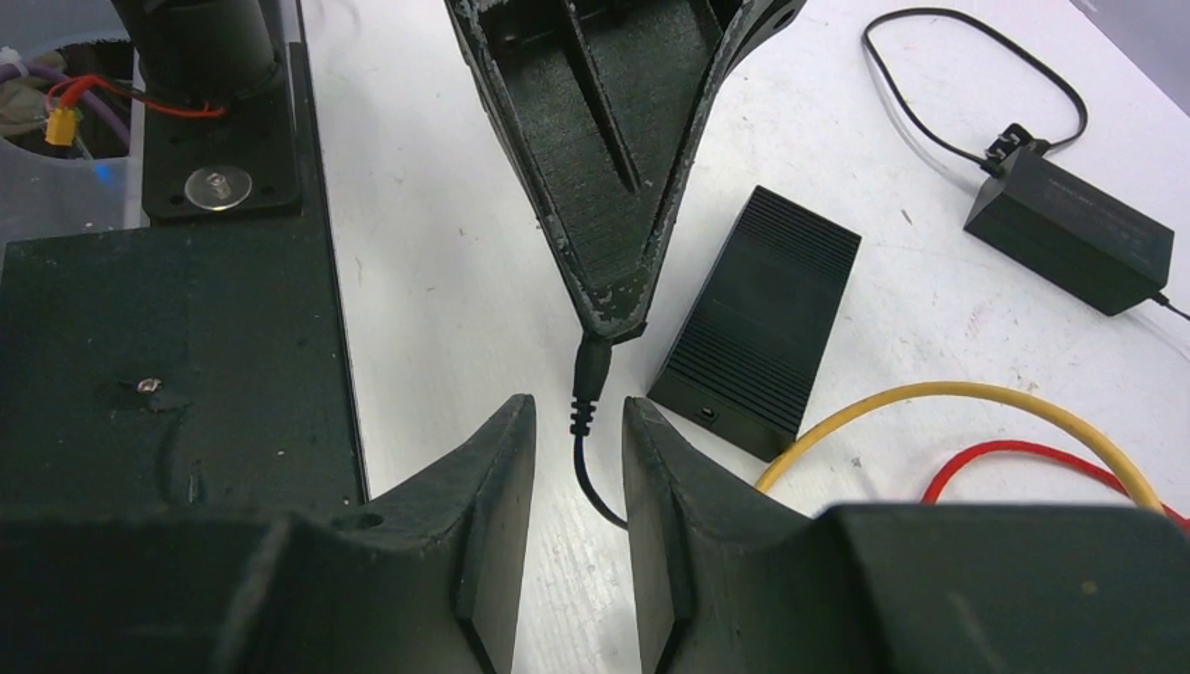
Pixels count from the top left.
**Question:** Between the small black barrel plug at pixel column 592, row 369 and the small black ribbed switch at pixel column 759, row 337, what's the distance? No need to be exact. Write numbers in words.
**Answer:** sixteen centimetres

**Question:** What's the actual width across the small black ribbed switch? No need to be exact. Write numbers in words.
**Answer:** six centimetres

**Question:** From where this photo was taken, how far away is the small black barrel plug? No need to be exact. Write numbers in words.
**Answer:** fifteen centimetres

